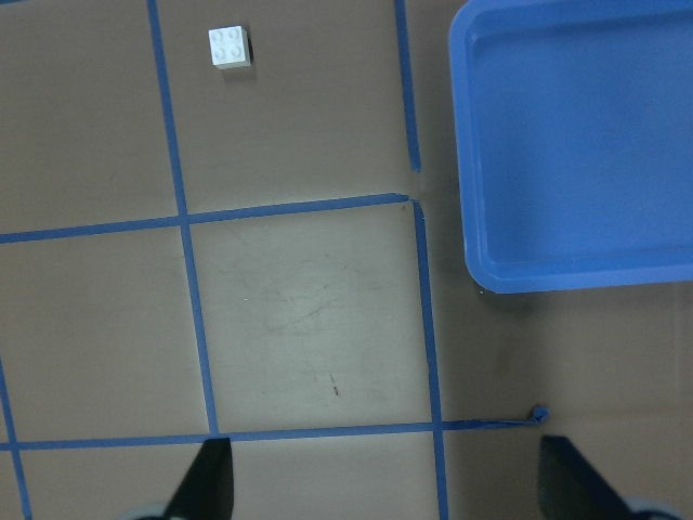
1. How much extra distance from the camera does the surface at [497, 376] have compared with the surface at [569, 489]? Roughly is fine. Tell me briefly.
Something like 38 cm.
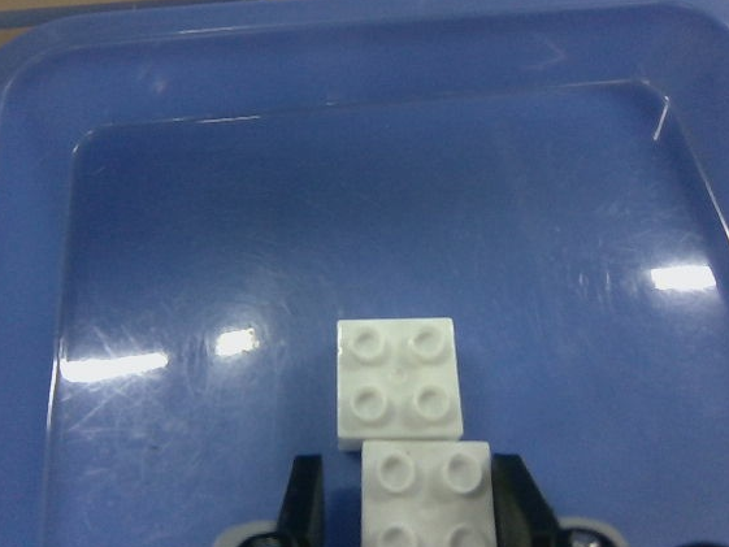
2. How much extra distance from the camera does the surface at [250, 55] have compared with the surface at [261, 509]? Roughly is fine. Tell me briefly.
Something like 4 cm.
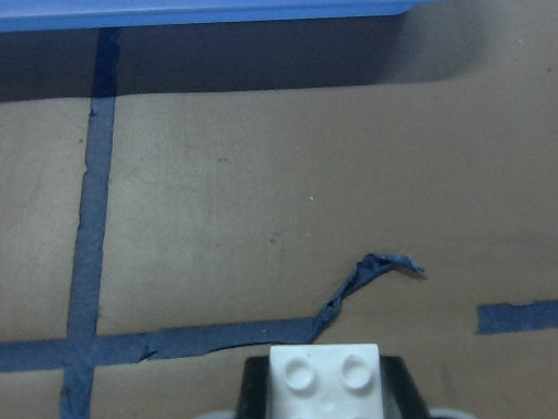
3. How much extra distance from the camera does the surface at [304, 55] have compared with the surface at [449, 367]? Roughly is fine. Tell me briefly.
Something like 6 cm.
